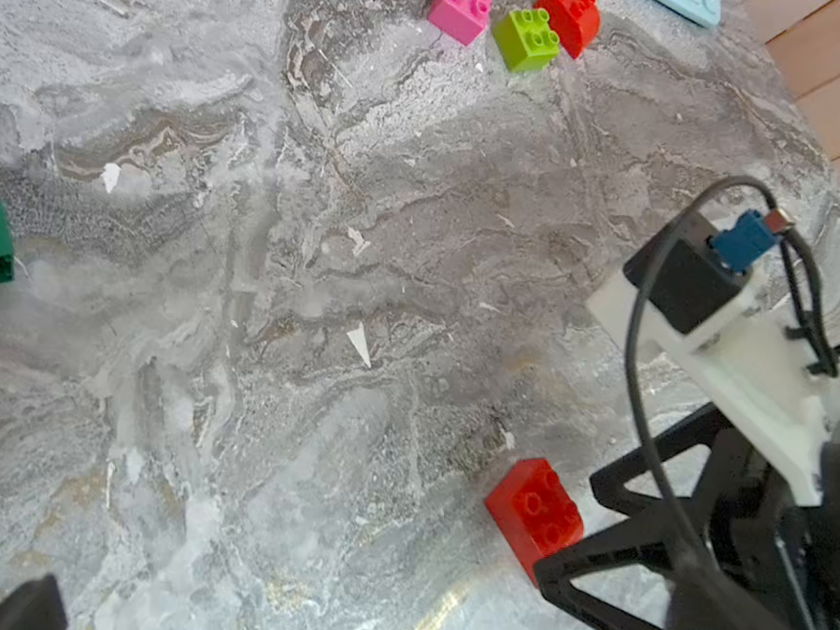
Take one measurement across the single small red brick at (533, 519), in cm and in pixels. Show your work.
Actual span ≈ 3.6 cm
Edges: (505, 536), (570, 497)
Span in the image = sqrt((570 - 505)^2 + (536 - 497)^2) = 76 px
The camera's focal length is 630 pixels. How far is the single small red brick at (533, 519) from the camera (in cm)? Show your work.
Distance from the camera = focal length * actual span / span in the image = 630 * 3.6 / 76 = 29.8 cm
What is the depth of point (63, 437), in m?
0.230
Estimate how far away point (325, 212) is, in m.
0.311
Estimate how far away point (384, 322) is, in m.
0.307
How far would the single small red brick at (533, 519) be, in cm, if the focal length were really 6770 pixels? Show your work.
Distance from the camera = focal length * actual span / span in the image = 6770 * 3.6 / 76 = 320.7 cm
